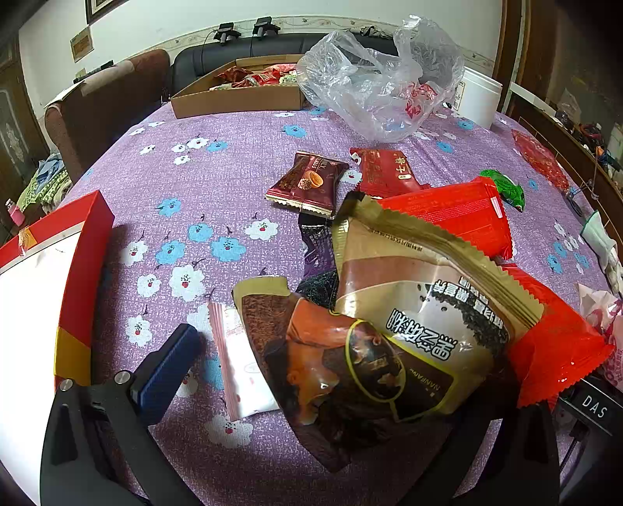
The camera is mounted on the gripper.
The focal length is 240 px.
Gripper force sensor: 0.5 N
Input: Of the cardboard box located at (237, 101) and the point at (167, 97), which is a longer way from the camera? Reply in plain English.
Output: Of the cardboard box located at (237, 101) and the point at (167, 97), the camera is farther from the point at (167, 97).
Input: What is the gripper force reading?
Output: The gripper force sensor reads 0.5 N.
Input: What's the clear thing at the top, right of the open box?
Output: A crumpled plastic bag
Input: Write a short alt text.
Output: Wrapped sweets and an open cardboard box sit on a purple floral tablecloth, seen past a black gripper.
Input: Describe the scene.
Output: A table with a purple floral cloth holds wrapped sweets in brown, red and green, along with a clear plastic bag. An open cardboard box with more packets sits at the back, and part of a red and white box shows at the left. Black gripper parts are visible along the bottom edge, with a brown armchair in the background.
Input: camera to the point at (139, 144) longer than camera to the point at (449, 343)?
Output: yes
